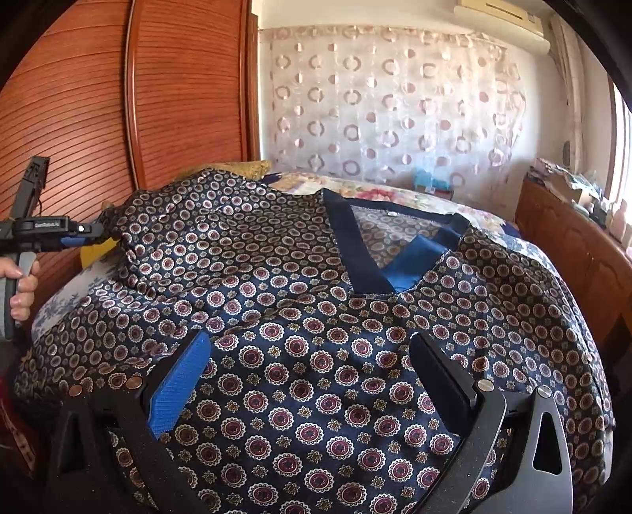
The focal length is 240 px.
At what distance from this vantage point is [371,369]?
144 millimetres

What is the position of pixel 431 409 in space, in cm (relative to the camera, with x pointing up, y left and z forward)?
(-9.1, -7.5, 11.6)

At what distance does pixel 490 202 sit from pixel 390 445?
7.289ft

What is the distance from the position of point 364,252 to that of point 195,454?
24.1cm

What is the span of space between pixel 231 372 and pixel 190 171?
1.411ft

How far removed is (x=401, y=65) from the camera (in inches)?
53.32

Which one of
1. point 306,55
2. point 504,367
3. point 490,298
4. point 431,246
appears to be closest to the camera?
point 504,367

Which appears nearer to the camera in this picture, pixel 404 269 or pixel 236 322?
pixel 236 322

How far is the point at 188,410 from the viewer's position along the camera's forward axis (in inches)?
4.60

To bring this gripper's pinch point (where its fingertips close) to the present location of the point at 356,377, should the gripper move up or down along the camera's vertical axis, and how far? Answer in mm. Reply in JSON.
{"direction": "down", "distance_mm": 37}

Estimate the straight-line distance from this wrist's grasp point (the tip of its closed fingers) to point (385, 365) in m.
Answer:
0.061

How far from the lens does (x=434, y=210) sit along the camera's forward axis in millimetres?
1095

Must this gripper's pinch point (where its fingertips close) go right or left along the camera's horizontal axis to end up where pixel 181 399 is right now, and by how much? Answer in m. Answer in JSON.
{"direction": "left", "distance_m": 0.051}

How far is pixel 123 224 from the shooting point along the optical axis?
226 millimetres

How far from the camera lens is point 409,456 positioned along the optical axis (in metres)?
0.094

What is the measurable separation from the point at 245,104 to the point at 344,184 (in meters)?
0.739

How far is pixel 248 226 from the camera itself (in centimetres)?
32.4

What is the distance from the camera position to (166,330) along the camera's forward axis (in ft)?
0.556

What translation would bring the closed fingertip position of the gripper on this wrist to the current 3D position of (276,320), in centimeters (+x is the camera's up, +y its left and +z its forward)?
(-0.6, 2.5, 4.1)

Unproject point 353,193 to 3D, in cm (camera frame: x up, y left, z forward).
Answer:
(35.8, -23.0, 123.6)

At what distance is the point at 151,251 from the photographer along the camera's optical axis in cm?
24.2

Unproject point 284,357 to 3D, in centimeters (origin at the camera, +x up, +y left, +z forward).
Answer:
(-6.2, 1.7, 14.9)

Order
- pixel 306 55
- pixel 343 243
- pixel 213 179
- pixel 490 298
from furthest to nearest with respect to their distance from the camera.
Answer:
1. pixel 306 55
2. pixel 213 179
3. pixel 343 243
4. pixel 490 298

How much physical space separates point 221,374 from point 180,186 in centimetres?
28.8

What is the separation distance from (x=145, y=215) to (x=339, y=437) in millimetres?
309

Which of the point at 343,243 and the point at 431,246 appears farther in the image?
the point at 343,243
